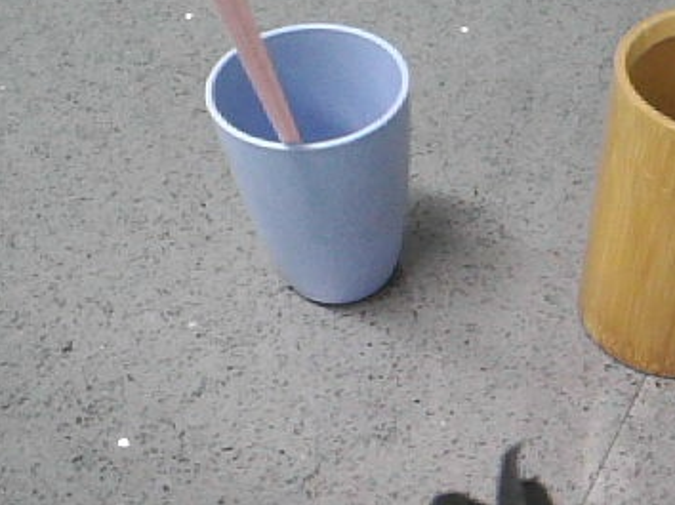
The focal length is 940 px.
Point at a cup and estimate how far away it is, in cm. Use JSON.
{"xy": [325, 201], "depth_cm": 36.2}
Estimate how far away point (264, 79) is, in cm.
29.2
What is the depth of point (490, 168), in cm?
49.1
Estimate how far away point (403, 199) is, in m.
0.403
